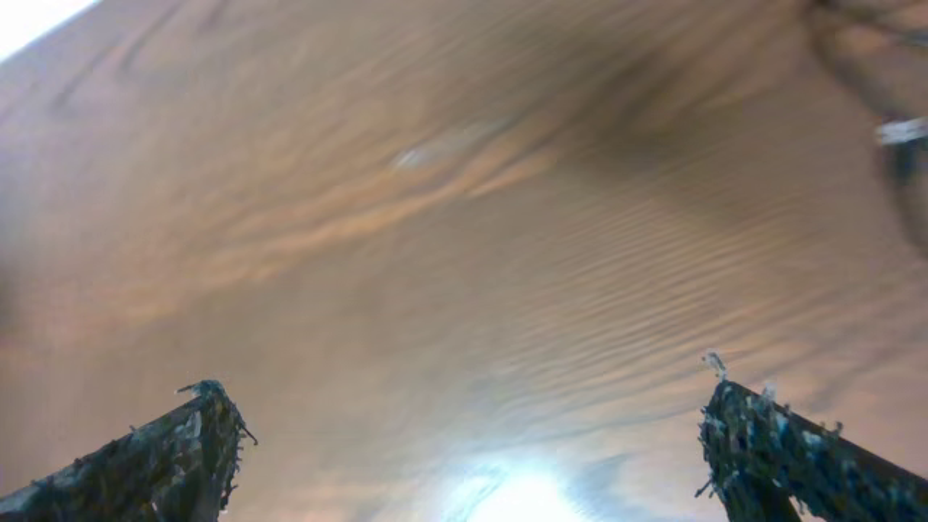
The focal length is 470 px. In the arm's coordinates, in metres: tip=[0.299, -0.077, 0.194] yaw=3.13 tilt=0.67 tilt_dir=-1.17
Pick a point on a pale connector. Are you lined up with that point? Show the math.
Pale connector: pixel (904, 131)
Where the gripper would land if lowered vertically: (561, 372)
Gap right in the picture ≈ 0.185 m
Gap up in the picture ≈ 0.131 m
Picture right, in the arm's axes = (cos(yaw), sin(yaw)) = (cos(3.13), sin(3.13)) = (-1.000, 0.012)
Picture up, in the arm's axes = (-sin(yaw), cos(yaw)) = (-0.012, -1.000)
Move = gap right * picture right + gap up * picture up = 0.185 * (-1.000, 0.012) + 0.131 * (-0.012, -1.000) = (-0.187, -0.129) m
Target = tip + move = (0.299, -0.077) + (-0.187, -0.129) = (0.112, -0.206) m
Length of the move = sqrt((-0.187)^2 + (-0.129)^2) = 0.227 m
Lined up (within 0.02 m)? 0.227 >= 0.02, so no
